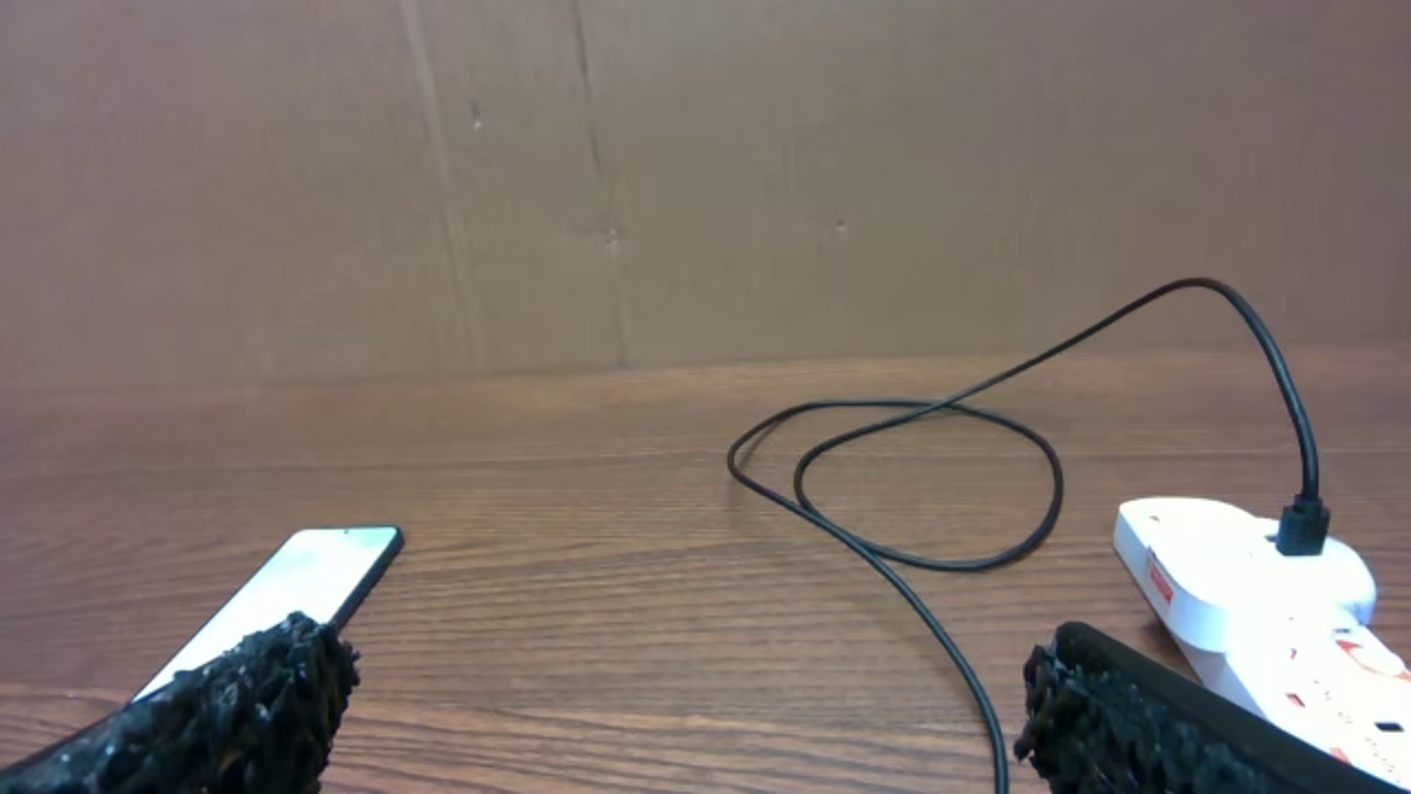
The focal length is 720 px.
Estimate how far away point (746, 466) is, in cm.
48.3
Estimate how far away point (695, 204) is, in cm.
58.9
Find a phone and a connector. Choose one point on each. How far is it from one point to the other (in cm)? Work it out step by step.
Phone: at (316, 581), depth: about 40.3 cm
Connector: at (1306, 514), depth: about 26.4 cm
Difference across the image: about 44.8 cm
Depth difference = 40.3 - 26.4 = 13.9 cm
Total distance = sqrt(difference across the image^2 + depth difference^2) = sqrt(44.8^2 + 13.9^2) = 46.9 cm
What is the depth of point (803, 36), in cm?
52.7
